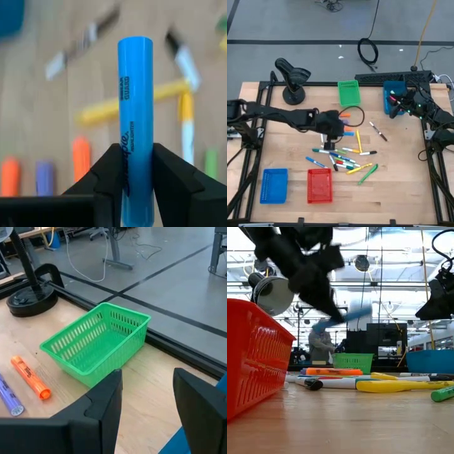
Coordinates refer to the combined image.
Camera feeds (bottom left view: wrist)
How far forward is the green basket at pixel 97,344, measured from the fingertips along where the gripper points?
about 10.4 in

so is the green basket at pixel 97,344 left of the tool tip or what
yes

